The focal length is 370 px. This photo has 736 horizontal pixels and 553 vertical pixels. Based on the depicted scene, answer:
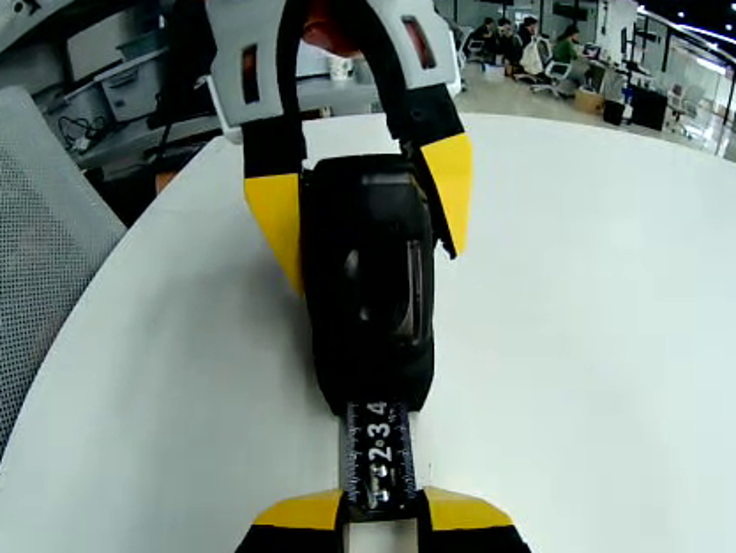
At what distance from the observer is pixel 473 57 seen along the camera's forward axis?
5177 mm

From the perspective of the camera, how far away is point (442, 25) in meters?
0.127

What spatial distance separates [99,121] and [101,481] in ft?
5.102

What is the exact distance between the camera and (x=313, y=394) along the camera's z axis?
6.24 inches

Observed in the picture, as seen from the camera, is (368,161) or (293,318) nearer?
(368,161)

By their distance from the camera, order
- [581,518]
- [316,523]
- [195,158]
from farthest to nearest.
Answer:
1. [195,158]
2. [581,518]
3. [316,523]

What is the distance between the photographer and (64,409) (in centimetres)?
15.0

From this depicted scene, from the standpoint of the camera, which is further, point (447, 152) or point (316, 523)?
point (447, 152)

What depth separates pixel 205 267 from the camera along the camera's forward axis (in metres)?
0.240

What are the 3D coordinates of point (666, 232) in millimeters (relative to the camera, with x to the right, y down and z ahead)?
(267, -48, 258)

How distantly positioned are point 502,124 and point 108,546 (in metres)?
0.574

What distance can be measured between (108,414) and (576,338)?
0.248 m

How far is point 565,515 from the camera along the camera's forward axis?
106mm

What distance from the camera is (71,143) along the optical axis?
1.083 meters

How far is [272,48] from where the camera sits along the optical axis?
12.0cm

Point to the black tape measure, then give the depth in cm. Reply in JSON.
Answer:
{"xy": [368, 280], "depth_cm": 12.3}

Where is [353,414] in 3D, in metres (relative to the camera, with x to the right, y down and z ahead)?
(-0.005, 0.052, 0.134)

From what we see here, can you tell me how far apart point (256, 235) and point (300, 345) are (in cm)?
11.6
